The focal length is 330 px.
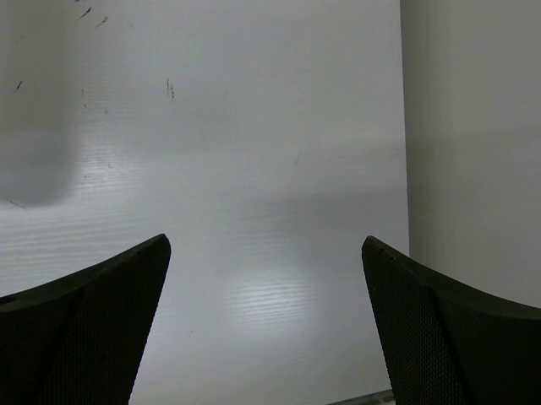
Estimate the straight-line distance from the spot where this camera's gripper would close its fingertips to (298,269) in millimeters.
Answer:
194

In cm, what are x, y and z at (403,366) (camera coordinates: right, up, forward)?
(3.8, -5.1, 10.0)

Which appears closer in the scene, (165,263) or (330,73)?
(165,263)

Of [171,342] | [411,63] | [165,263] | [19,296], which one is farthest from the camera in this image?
[411,63]

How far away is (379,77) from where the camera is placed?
335mm

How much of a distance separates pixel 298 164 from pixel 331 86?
0.084 metres

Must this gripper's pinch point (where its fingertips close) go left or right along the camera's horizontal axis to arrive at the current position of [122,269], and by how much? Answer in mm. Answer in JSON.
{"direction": "left", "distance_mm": 43}

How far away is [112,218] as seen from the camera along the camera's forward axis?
0.291m

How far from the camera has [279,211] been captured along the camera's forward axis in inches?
12.78

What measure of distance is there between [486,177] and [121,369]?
338mm

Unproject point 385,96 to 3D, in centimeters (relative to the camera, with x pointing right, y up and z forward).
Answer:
(11.0, 10.6, 33.8)

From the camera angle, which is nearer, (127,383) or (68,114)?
(127,383)

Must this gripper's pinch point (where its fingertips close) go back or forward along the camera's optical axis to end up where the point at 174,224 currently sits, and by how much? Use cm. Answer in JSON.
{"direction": "forward", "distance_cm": 15.4}

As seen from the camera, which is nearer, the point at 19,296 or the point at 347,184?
the point at 19,296

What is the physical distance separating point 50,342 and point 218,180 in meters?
0.242

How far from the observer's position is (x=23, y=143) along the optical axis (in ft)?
0.888

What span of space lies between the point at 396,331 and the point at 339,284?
24.7 centimetres

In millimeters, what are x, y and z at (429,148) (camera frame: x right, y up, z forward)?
(163, 55, 354)

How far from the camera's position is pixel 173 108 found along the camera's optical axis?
0.966 feet

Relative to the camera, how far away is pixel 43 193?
0.909ft

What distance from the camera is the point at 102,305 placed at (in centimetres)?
9.3

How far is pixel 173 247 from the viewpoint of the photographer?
1.000 feet

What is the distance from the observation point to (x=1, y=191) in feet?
0.886

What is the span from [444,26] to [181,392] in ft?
1.450

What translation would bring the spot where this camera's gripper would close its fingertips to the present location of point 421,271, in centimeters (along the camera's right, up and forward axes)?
(4.9, -0.2, -4.9)

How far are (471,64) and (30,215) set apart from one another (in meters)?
0.418

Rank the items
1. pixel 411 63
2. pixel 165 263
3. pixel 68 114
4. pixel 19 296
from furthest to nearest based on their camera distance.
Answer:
1. pixel 411 63
2. pixel 68 114
3. pixel 165 263
4. pixel 19 296
